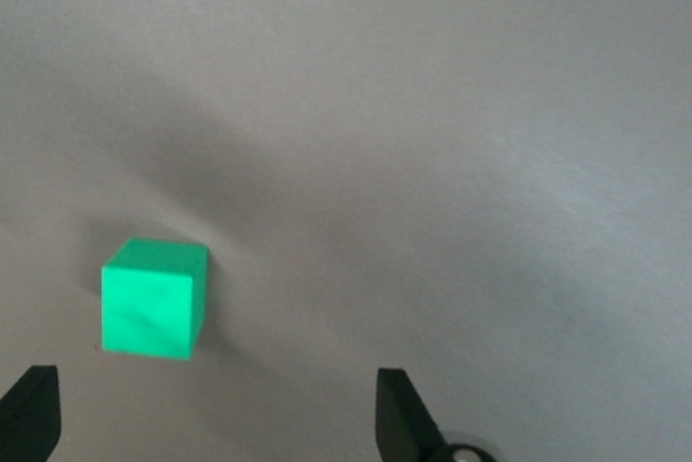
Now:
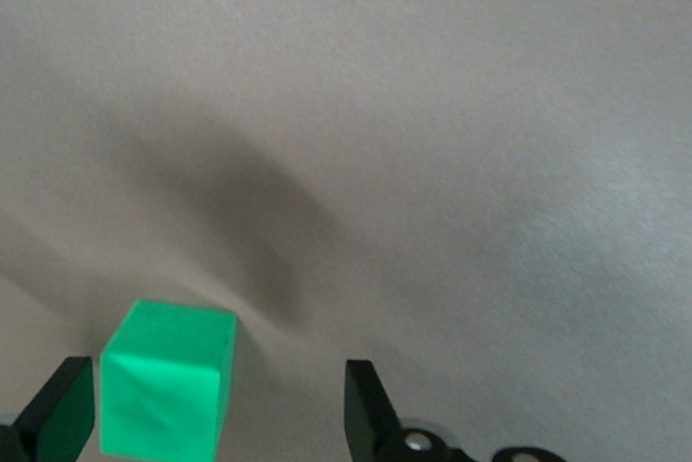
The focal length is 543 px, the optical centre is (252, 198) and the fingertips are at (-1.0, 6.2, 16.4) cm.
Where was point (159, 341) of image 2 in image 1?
[145, 260]
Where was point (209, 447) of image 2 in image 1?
[187, 340]
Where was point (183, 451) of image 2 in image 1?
[165, 344]
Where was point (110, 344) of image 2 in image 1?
[107, 262]
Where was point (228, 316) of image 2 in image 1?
[201, 247]
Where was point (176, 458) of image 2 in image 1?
[160, 350]
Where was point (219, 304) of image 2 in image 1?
[194, 240]
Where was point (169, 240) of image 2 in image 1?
[152, 188]
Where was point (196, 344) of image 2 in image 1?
[175, 262]
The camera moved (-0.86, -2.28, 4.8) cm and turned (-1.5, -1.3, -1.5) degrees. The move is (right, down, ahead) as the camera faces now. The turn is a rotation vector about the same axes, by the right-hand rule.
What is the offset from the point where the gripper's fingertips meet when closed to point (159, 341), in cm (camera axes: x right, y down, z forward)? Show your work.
Match in image 1: (145, 260)
Lens distortion: small
Corrected for the turn = (145, 260) rotated by (1.5, 1.3, 1.5) degrees = (157, 243)
Parallax in y = 243 − 341 = -98 px
Pixels from centre = 243 − 198 = 45 px
Depth = (focal length × move down − pixels from centre × move ahead) ÷ parallax = (543 × (-2.28) − 45 × 4.8) ÷ (-98) = (-1238.04 − 216) ÷ (-98) = -1454.04 ÷ (-98) = 14.8 cm
Right of the camera = (x − centre x) × depth ÷ focal length = (159 − 252) × 14.8 ÷ 543 = -2.5 cm
Down from the camera = (y − centre y) × depth ÷ focal length = (341 − 198) × 14.8 ÷ 543 = 3.9 cm
Offset = (right, down, depth) − fingertips = (-2.5, 3.9, 14.8) − (-1.0, 6.2, 16.4) = (-1.5, -2.3, -1.6) cm
Would the fingertips close on that exact spot? no
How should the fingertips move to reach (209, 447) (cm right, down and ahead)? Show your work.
Match in image 1: (187, 340)
Lens distortion: small
Corrected for the turn = (187, 340) rotated by (1.5, 1.3, 1.5) degrees = (196, 323)
Parallax in y = 323 − 447 = -124 px
Pixels from centre = 323 − 198 = 125 px
Depth = (focal length × move down − pixels from centre × move ahead) ÷ parallax = (543 × (-2.28) − 125 × 4.8) ÷ (-124) = (-1238.04 − 600) ÷ (-124) = -1838.04 ÷ (-124) = 14.8 cm
Right of the camera = (x − centre x) × depth ÷ focal length = (209 − 252) × 14.8 ÷ 543 = -1.2 cm
Down from the camera = (y − centre y) × depth ÷ focal length = (447 − 198) × 14.8 ÷ 543 = 6.8 cm
Offset = (right, down, depth) − fingertips = (-1.2, 6.8, 14.8) − (-1.0, 6.2, 16.4) = (-0.2, 0.6, -1.6) cm
Would the fingertips close on that exact spot? yes
